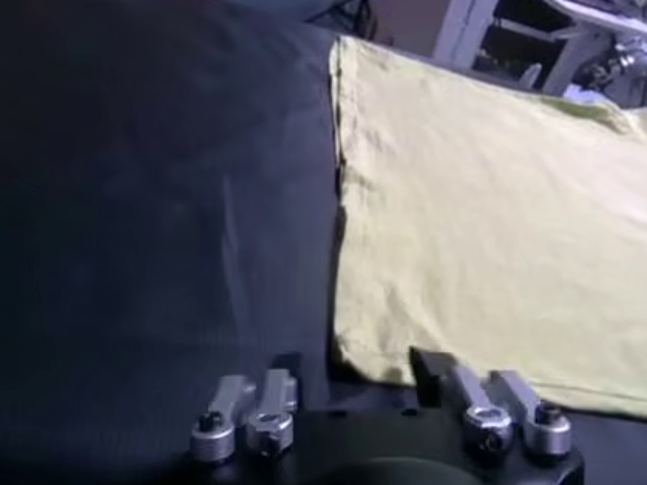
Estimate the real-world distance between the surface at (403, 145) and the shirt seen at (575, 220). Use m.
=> Approximately 0.154 m
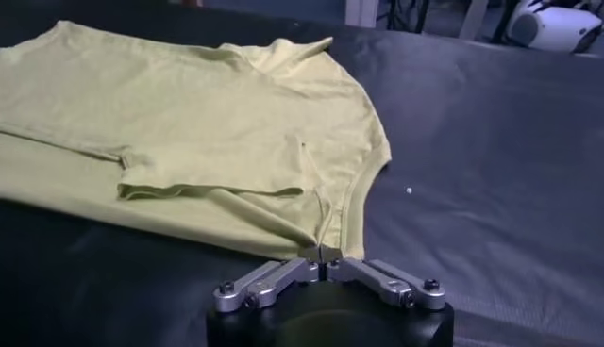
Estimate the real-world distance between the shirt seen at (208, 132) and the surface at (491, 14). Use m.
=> Approximately 3.242 m
